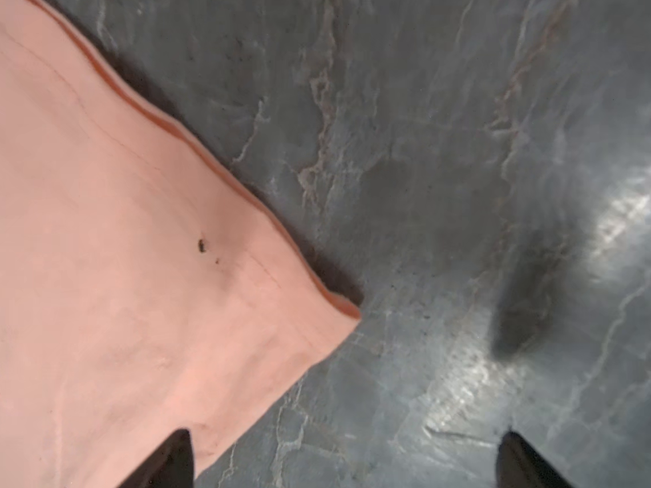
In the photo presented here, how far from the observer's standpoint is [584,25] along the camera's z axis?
7.4 centimetres

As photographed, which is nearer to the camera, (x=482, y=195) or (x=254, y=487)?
(x=482, y=195)

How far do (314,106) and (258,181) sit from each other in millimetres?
28

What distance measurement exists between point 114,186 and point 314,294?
76 millimetres

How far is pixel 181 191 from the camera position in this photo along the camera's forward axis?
4.79 inches

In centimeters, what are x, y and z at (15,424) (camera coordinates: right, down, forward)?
(-16.6, 9.1, 22.0)

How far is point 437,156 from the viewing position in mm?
94

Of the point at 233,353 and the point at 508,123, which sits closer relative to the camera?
the point at 508,123

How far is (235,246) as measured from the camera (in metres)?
0.123

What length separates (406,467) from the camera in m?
0.134

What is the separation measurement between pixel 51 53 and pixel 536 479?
0.549 feet

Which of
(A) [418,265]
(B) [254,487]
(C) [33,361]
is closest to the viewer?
(A) [418,265]

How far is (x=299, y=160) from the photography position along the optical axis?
0.351ft

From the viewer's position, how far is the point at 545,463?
0.254 feet

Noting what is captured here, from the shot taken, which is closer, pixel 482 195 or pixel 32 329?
pixel 482 195

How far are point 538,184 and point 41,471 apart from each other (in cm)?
28.5

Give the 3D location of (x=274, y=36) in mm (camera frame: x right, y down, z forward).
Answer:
(-13, -50, 97)

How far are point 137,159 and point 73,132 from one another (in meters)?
0.027

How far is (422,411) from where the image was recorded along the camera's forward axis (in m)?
0.124

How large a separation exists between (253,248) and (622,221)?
0.321ft

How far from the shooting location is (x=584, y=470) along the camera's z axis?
0.111 metres

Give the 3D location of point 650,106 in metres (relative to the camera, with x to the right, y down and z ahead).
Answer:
(0.068, -0.027, 0.075)

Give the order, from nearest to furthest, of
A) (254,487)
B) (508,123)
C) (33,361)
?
(508,123), (254,487), (33,361)
